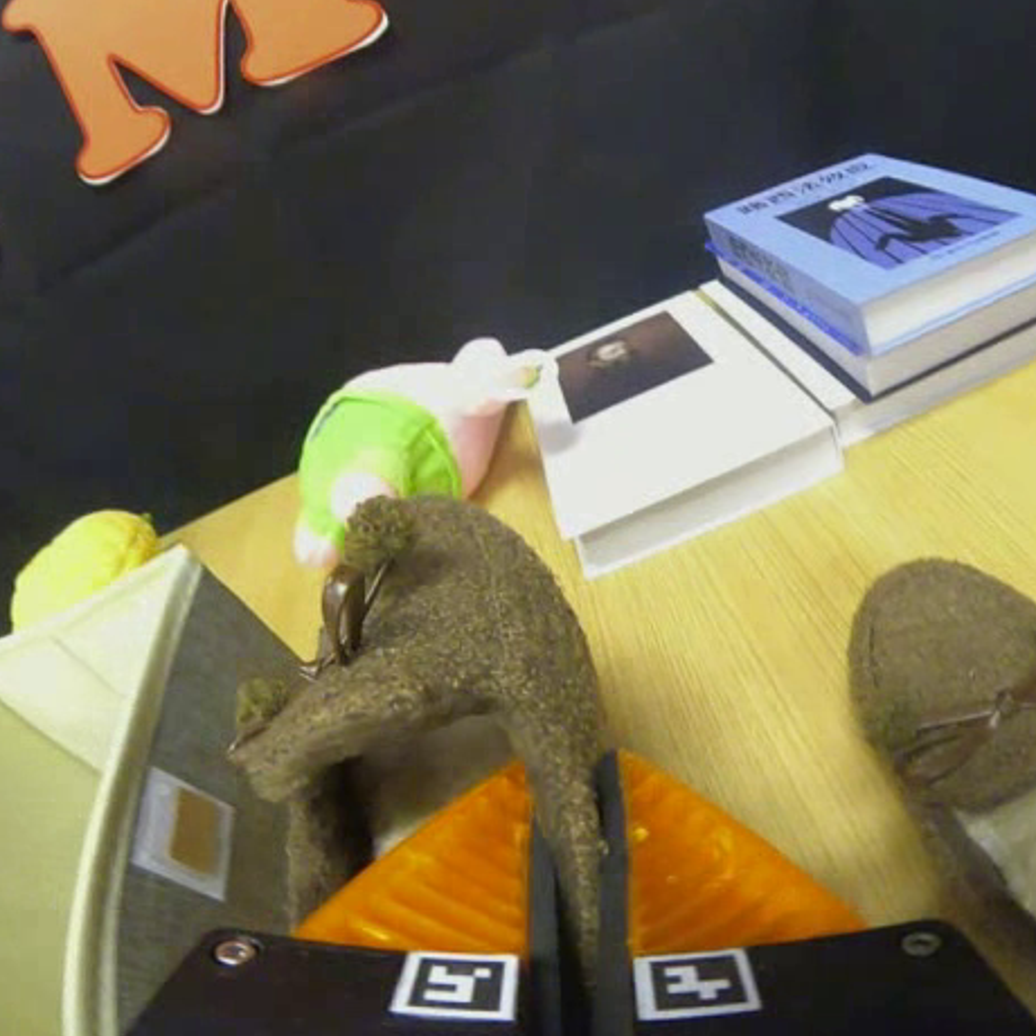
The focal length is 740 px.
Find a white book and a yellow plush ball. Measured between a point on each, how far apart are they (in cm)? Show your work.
White book: at (685, 438), depth ≈ 43.3 cm
Yellow plush ball: at (104, 543), depth ≈ 52.9 cm
Gap across the image ≈ 47.5 cm
Depth gap = 52.9 - 43.3 = 9.6 cm
Straight-line distance = √(gap across the image² + depth gap²) = √(47.5² + 9.6²) = 48.5 cm
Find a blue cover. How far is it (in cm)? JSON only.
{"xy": [877, 224], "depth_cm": 42.6}
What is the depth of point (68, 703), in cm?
28.3
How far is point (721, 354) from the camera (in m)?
0.505
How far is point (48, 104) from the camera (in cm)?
53.7
